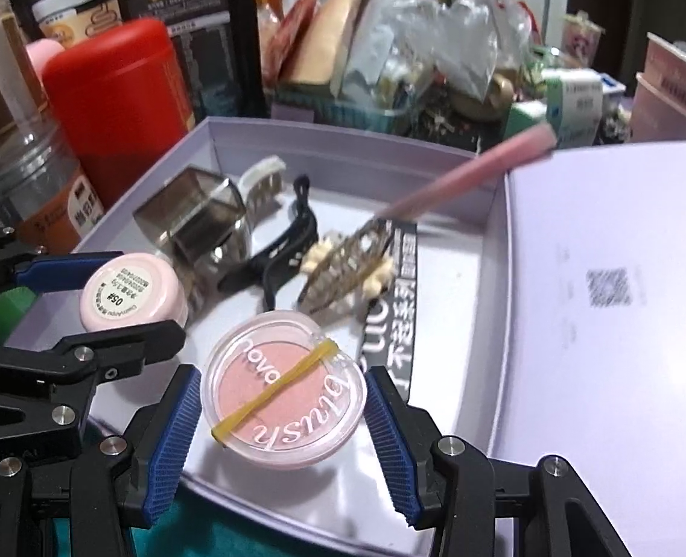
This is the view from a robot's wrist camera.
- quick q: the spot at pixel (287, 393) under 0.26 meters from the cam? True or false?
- true
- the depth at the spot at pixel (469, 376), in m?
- Approximately 0.181 meters.
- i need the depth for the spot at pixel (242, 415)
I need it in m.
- Roughly 0.105 meters from the viewpoint.
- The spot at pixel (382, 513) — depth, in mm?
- I'd say 143 millimeters.
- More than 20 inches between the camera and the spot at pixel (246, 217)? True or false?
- false
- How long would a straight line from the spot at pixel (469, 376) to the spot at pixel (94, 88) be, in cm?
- Roughly 27.7 centimeters in a straight line.
